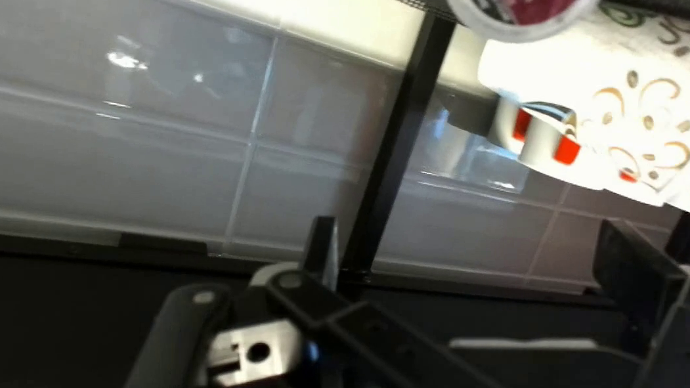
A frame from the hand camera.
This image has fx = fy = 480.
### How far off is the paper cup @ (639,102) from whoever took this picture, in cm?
It's 21.4 centimetres away.

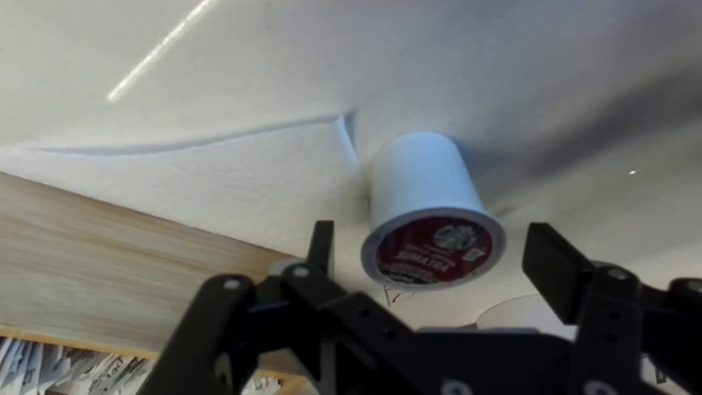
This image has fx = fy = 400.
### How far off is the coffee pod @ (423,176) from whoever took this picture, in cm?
It's 13.4 centimetres away.

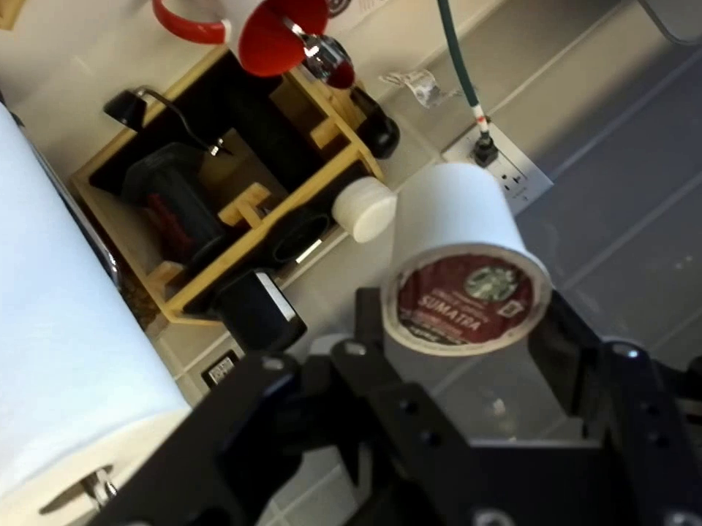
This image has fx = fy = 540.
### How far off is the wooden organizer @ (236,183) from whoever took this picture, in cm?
It's 59.4 centimetres away.

